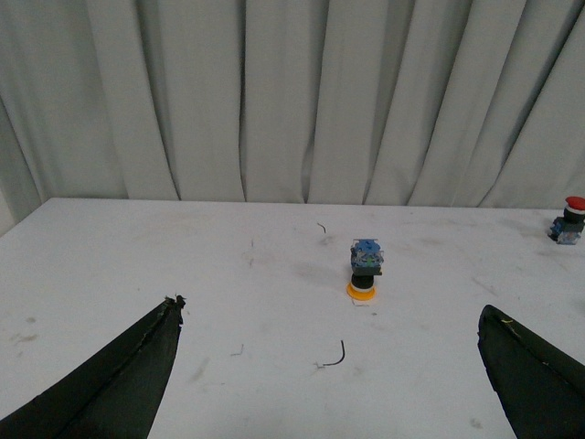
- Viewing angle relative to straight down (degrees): 60 degrees
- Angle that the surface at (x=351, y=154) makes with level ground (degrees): 81 degrees
